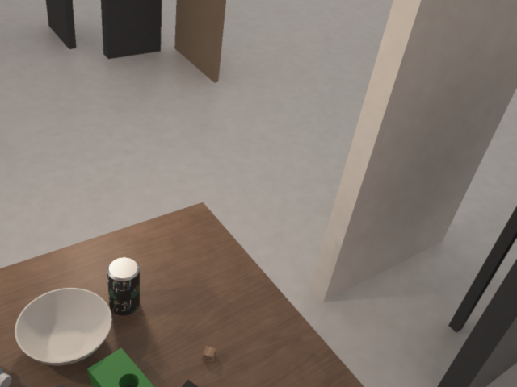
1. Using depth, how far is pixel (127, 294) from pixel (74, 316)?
approx. 12.7 cm
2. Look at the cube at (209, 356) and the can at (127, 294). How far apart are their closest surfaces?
approx. 18.3 cm
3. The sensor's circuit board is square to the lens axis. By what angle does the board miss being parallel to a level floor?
approx. 52 deg
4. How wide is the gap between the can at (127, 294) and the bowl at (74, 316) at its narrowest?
approx. 1.9 cm
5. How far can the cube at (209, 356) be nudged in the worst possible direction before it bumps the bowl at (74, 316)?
approx. 19.5 cm
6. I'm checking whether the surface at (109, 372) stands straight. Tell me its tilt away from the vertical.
approx. 90 deg
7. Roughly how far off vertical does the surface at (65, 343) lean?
approx. 90 deg
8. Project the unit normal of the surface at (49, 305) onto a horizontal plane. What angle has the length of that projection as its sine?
approx. 58 deg
